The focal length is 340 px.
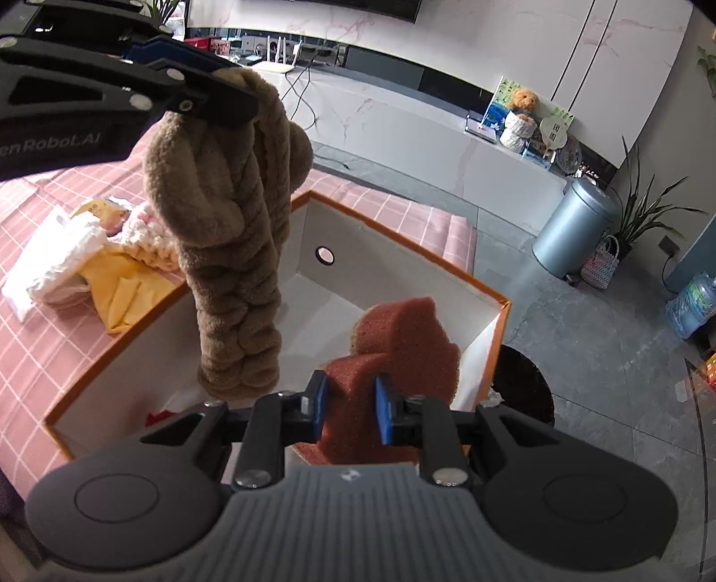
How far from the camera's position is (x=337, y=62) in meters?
1.346

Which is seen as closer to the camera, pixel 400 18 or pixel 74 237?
pixel 74 237

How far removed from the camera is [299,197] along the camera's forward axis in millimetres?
282

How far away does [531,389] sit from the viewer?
585mm

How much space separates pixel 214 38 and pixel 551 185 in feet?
6.435

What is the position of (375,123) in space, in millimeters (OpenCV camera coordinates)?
(92, -766, 1295)

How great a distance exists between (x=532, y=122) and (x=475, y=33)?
0.473 m

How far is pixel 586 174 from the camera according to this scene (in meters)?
1.184

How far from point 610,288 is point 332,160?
1466 millimetres

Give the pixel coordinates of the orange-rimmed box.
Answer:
[452,263]

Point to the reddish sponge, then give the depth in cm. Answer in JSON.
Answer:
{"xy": [402, 340], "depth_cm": 16.5}

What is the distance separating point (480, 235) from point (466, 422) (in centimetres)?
131.0

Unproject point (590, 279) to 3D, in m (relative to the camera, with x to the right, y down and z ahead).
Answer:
(1.068, -0.106, 1.245)

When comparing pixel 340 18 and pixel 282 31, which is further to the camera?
pixel 282 31

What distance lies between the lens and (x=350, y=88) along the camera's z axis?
1244 millimetres

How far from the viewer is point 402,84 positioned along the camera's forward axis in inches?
53.34

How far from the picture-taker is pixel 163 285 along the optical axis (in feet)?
1.062

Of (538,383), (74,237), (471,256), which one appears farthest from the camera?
(538,383)

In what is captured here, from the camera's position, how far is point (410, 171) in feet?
4.605
